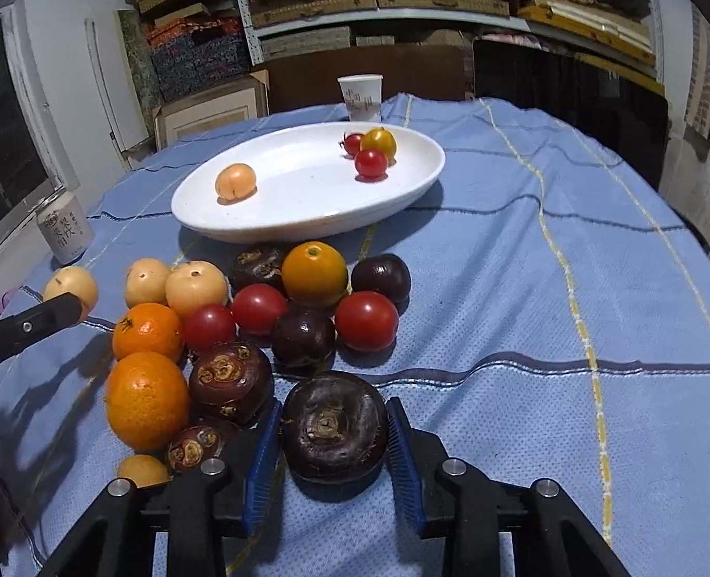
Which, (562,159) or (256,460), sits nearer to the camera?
(256,460)

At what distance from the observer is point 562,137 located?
15.97 inches

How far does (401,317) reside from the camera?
0.573 ft

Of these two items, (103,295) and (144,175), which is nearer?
(103,295)

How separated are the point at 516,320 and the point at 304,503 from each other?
141mm

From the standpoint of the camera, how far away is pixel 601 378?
12.9 cm

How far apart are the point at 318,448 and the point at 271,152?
354mm

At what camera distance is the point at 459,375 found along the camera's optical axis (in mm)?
142

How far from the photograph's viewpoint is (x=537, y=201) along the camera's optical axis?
0.774ft

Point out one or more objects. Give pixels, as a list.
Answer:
- dark brown water chestnut [334,429]

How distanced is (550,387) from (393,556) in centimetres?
10.5

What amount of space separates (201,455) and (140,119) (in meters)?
1.80

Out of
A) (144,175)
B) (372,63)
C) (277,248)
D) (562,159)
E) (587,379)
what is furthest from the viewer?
(372,63)

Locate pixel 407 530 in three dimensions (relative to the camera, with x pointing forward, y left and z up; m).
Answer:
(0.092, -0.021, -0.087)

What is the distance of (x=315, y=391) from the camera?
11.2 centimetres

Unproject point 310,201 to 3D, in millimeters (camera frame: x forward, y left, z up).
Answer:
(271, 38, 76)

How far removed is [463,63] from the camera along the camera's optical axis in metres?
1.02

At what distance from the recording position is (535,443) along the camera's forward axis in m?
0.11
